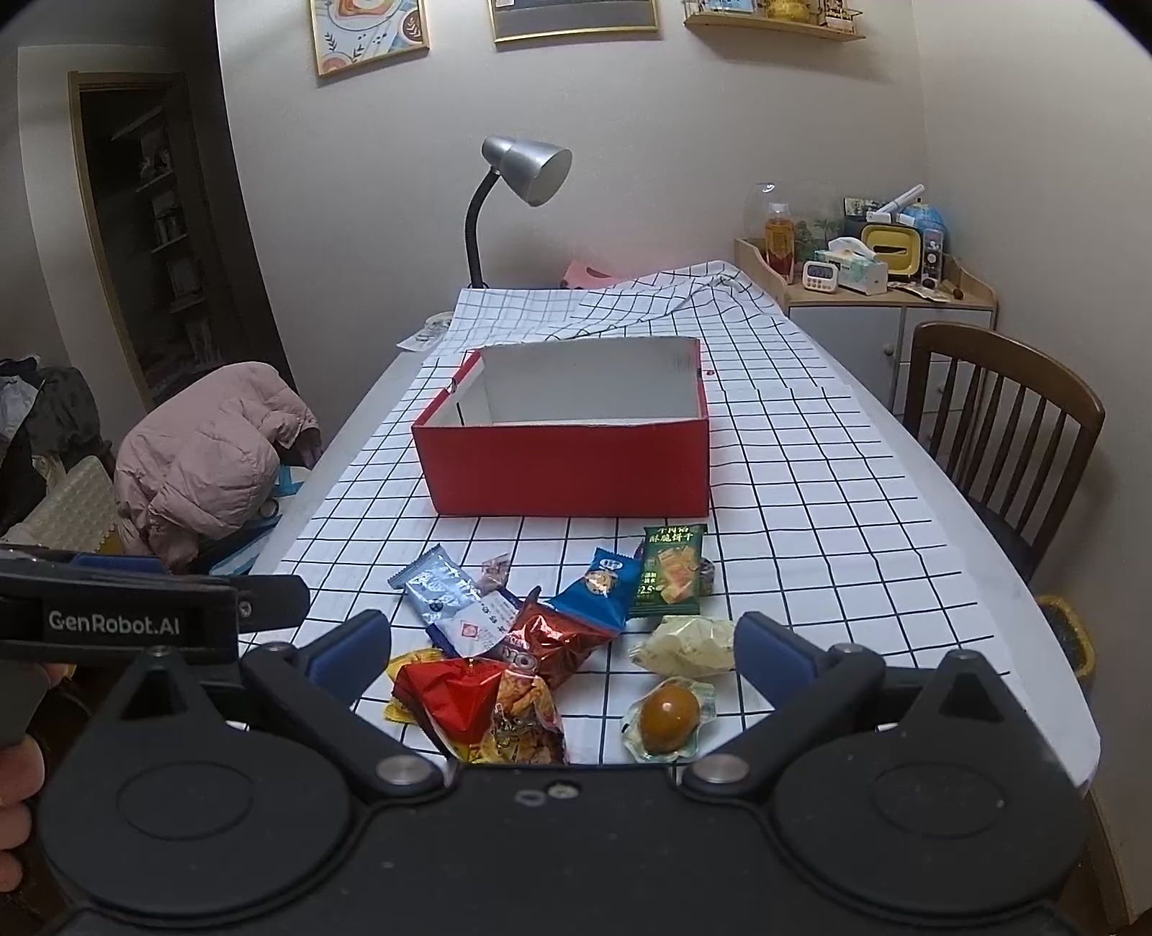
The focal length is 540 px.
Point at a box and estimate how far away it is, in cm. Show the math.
Position in the image: (569, 461)
Opposite edges: (411, 427), (710, 427)
Span in the image = 710 - 411 = 299 px
Real span ~ 27.5 cm
Distance = focal length * real span / span in the image = 540 * 27.5 / 299 = 49.7 cm
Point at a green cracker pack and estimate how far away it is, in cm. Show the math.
Position in the image: (670, 569)
Opposite edges: (642, 568), (700, 571)
Span in the image = sqrt((700 - 642)**2 + (571 - 568)**2) = 58 px
Real span ~ 4.5 cm
Distance = focal length * real span / span in the image = 540 * 4.5 / 58 = 41.9 cm
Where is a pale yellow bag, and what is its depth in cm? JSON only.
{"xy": [688, 645], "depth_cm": 33.6}
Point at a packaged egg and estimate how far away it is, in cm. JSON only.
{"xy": [670, 717], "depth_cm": 30.6}
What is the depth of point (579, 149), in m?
1.085
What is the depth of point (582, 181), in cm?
113.0
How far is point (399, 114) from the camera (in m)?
1.016
